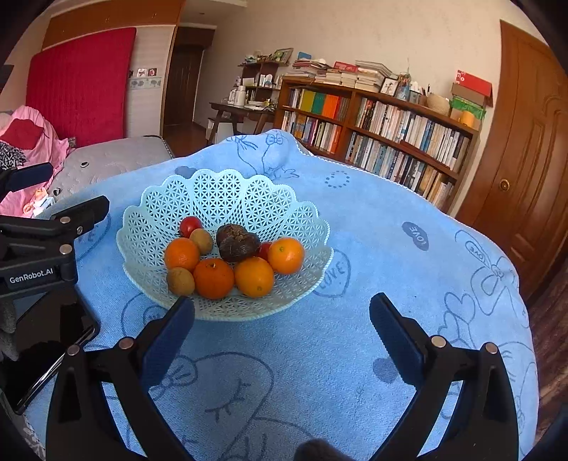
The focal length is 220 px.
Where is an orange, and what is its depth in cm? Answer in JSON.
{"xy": [253, 272], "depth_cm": 19.3}
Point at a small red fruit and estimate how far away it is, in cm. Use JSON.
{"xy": [190, 223], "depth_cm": 23.7}
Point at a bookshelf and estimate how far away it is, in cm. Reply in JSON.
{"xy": [290, 83], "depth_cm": 162.2}
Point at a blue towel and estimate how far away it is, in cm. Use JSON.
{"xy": [253, 389], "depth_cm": 13.6}
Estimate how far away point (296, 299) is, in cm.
16.3
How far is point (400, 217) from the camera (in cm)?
39.8
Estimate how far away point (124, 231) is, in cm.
17.0
